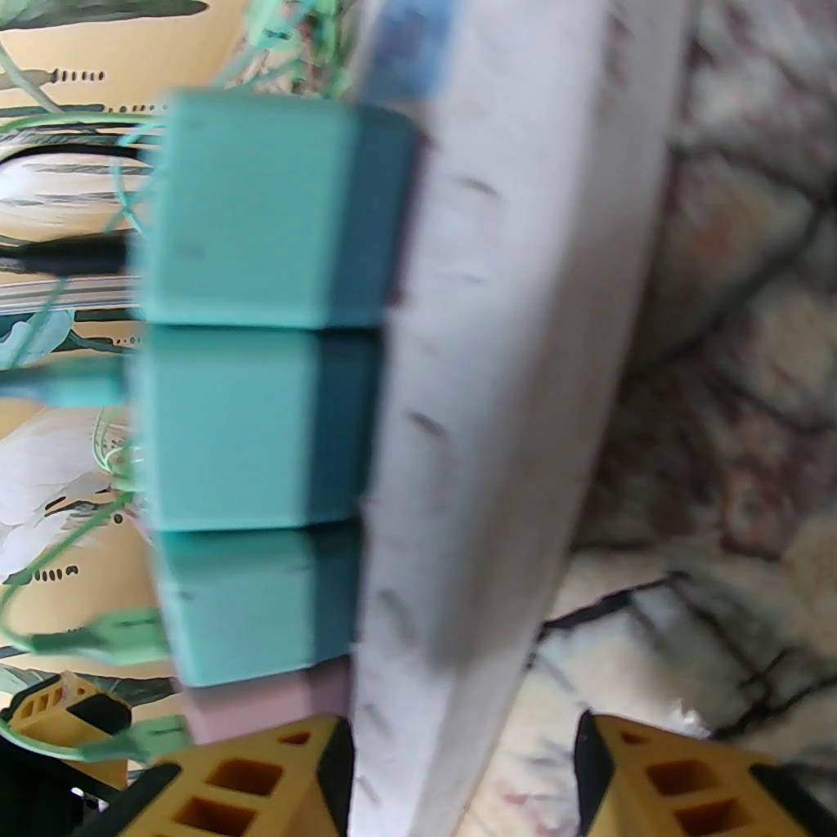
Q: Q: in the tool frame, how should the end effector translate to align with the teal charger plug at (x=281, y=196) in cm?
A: 3.3 left, 8.1 up
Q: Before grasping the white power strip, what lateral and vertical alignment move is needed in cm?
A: 0.8 right, 9.3 up
